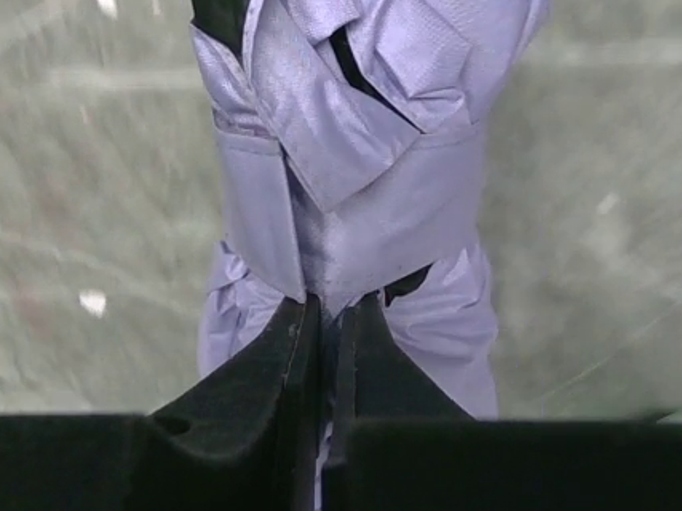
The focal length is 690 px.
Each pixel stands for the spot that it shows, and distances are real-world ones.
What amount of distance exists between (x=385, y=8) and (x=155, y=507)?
0.09 metres

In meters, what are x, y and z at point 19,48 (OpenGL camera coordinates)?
(-0.102, 0.066, -0.219)

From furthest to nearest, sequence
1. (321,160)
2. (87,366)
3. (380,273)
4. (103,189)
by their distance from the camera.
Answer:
(87,366)
(103,189)
(380,273)
(321,160)

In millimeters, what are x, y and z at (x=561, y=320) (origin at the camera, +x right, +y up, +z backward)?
(77, -22, -243)

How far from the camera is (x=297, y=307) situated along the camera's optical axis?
12.7cm

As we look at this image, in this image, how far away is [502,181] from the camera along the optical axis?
0.22 meters

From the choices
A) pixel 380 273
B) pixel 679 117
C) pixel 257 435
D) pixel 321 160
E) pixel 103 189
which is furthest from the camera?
pixel 103 189

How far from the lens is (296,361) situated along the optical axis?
0.327 ft

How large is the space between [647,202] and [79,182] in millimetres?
190

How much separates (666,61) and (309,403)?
0.17 metres

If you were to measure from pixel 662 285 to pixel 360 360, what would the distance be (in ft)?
0.57

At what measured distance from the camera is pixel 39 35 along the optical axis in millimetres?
217

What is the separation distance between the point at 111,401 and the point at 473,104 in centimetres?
20.1

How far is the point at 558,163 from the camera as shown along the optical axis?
8.66 inches

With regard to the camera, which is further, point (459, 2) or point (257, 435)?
point (459, 2)

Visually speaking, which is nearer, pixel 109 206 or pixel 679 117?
pixel 679 117

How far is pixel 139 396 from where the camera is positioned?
0.27m

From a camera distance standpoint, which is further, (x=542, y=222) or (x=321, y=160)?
(x=542, y=222)

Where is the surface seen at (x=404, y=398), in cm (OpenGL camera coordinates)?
(0.8, -1.7, -8.6)

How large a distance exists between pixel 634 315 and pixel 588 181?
0.174 feet

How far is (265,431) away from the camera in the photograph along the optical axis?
7.0cm

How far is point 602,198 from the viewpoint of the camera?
22.4 cm

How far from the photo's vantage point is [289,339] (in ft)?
0.36
